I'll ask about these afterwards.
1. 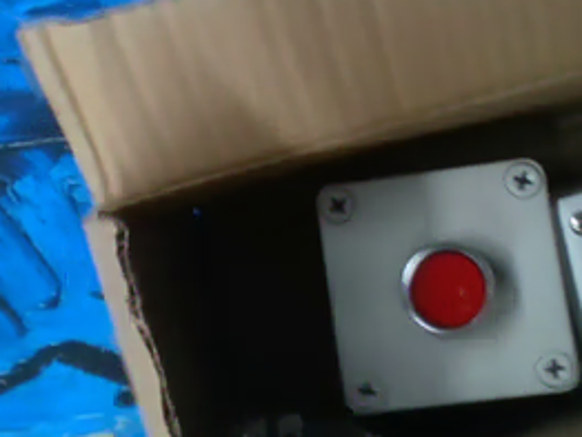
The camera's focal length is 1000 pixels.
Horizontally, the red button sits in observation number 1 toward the right.
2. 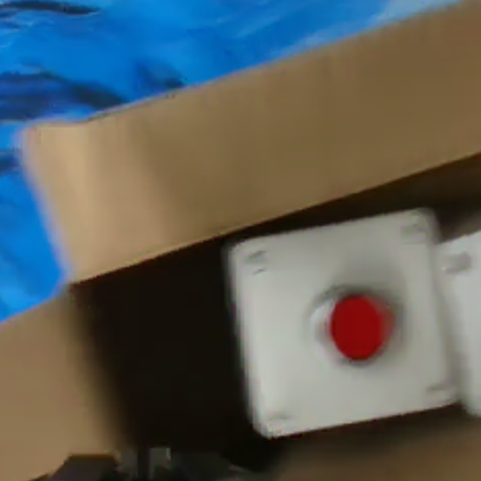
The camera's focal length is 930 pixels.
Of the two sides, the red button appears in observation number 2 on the right.
